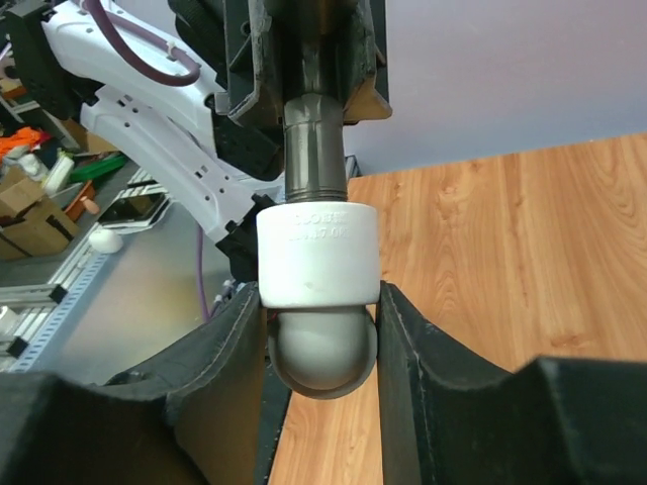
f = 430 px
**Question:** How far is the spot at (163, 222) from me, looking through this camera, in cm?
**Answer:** 85.5 centimetres.

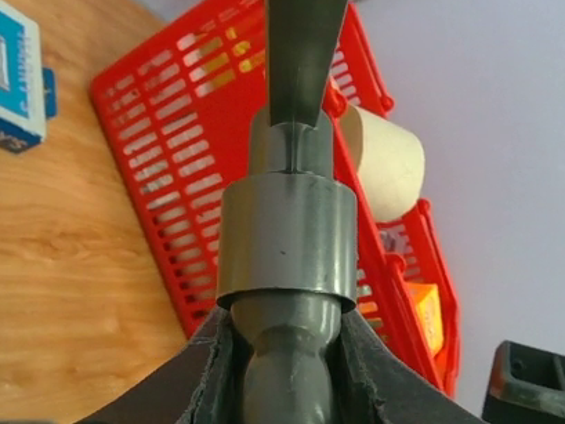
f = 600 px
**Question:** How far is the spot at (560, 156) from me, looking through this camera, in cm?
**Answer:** 78.7 centimetres.

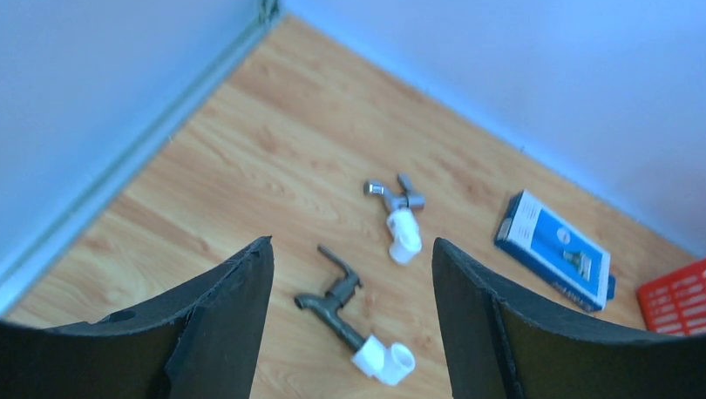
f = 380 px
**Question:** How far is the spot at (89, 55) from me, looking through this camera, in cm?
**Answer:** 36.2 centimetres.

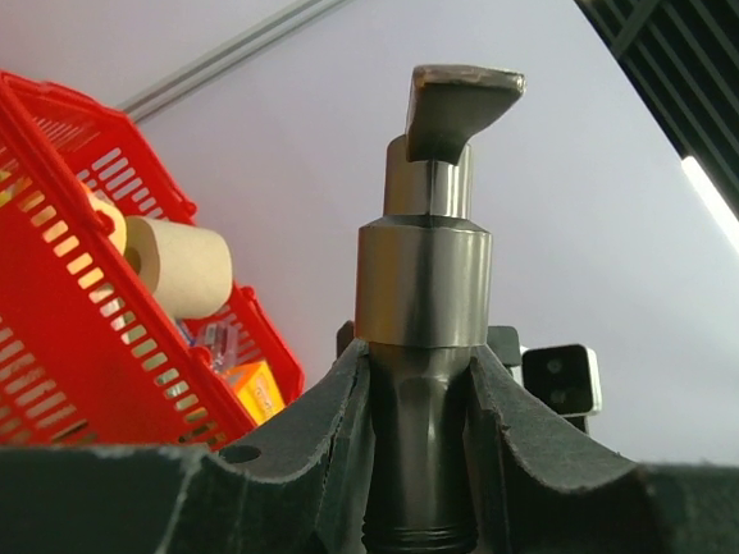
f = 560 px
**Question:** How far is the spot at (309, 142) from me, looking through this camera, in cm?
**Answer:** 89.9 centimetres.

